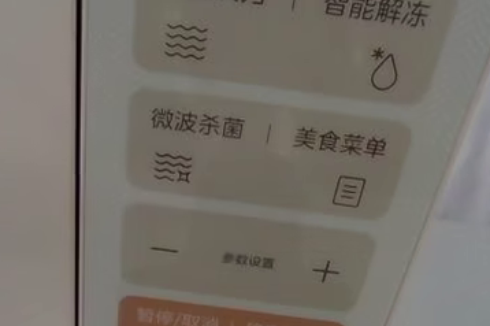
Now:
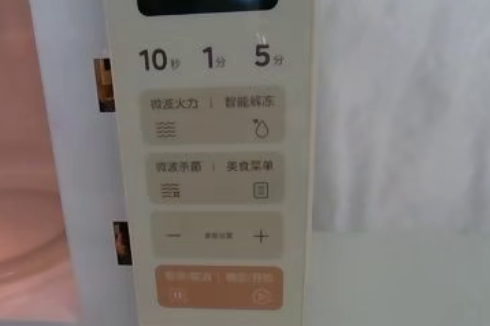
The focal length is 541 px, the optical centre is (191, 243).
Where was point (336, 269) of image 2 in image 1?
hidden
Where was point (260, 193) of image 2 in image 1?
[346, 198]
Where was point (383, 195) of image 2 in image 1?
hidden
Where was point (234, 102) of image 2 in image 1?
[345, 4]
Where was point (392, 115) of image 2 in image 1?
hidden
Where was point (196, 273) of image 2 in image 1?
[194, 316]
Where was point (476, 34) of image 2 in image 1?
out of view
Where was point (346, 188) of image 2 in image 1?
hidden
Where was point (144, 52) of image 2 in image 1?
out of view
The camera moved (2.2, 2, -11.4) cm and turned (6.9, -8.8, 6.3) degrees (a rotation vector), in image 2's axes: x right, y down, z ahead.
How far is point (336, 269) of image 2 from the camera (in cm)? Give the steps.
Same point in image 1: hidden, so can't triangulate
Estimated depth ≈ 43.5 cm
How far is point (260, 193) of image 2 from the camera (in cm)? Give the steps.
Same point in image 1: (346, 198)
Lens distortion: small
Without the rotation = (346, 198) rotated by (-6.9, 8.8, -6.3) degrees = (437, 240)
Disparity in x = 437 - 260 = 177 px
Pixels from centre = 437 - 191 = 246 px
Depth = (focal length × move right - pixels from centre × move ahead) / disparity = (541 × 2.2 - 246 × (-11.4)) / 177 = (1190.2 - (-2804.4)) / 177 = 3994.6 / 177 = 22.6 cm
